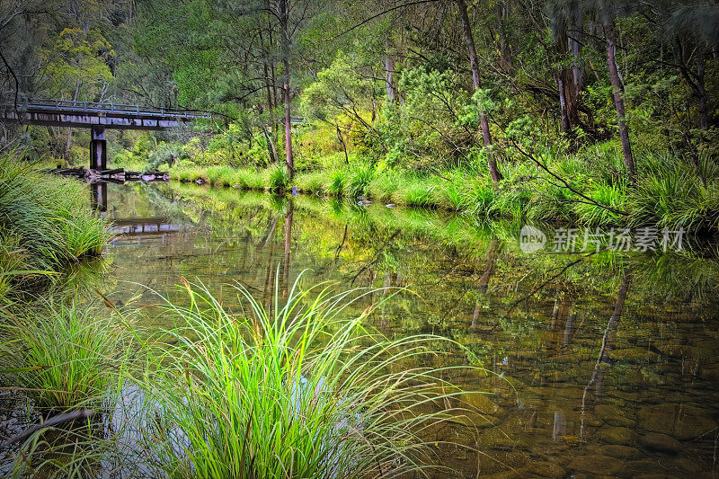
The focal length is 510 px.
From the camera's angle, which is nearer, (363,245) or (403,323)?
(403,323)

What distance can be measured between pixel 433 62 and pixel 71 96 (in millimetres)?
38234

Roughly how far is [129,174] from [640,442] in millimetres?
38452

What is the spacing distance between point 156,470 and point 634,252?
23.9ft

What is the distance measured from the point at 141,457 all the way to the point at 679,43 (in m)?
10.4

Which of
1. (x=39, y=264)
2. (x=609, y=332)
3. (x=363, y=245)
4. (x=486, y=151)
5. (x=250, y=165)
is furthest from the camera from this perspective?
(x=250, y=165)

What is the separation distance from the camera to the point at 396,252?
762 cm

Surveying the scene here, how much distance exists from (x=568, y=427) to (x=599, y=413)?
26 cm

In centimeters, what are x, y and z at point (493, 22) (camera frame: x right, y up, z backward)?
(339, 546, -1279)

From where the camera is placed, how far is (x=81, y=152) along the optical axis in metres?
46.3

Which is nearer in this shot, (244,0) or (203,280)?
(203,280)

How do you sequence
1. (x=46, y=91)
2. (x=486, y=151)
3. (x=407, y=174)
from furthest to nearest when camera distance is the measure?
(x=46, y=91), (x=407, y=174), (x=486, y=151)

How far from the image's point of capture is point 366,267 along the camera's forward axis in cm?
661

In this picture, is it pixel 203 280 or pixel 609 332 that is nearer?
pixel 609 332

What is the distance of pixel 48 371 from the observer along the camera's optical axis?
2566 millimetres

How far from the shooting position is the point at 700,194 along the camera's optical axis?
26.1 feet

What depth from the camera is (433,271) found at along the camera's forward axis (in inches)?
249

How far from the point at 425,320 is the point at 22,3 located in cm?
972

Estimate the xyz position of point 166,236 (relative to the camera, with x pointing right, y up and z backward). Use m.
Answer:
(-3.69, 0.05, -9.70)

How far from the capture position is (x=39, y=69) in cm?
2708

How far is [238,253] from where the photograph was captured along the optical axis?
7648 millimetres

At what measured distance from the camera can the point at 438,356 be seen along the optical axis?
3.54 meters

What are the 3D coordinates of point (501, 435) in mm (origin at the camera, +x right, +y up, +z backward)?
(706, -977, -2529)
